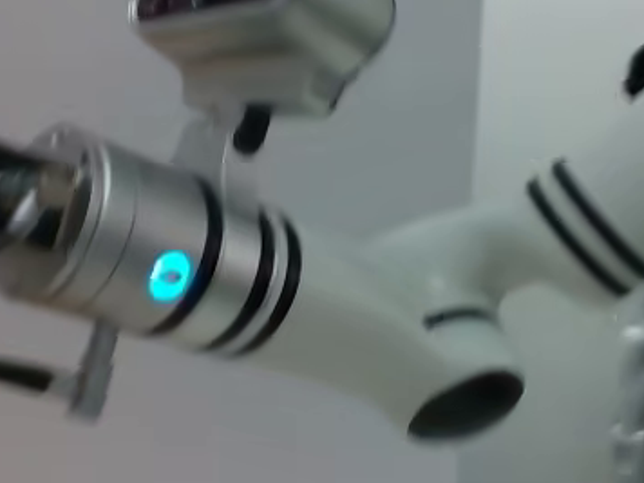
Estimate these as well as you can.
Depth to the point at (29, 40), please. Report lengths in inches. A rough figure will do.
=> 32 inches or so.
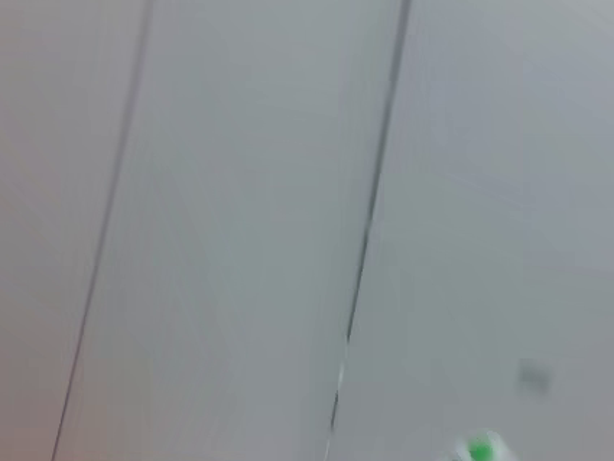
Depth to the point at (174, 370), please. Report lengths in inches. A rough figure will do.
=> 28 inches or so.
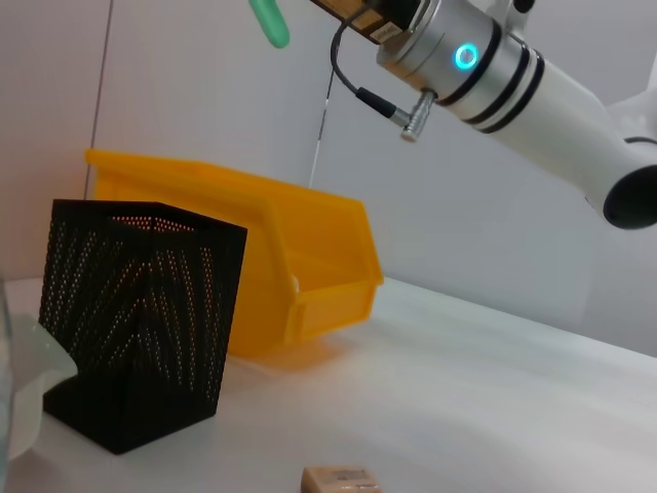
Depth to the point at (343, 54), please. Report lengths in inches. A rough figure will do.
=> 35 inches or so.
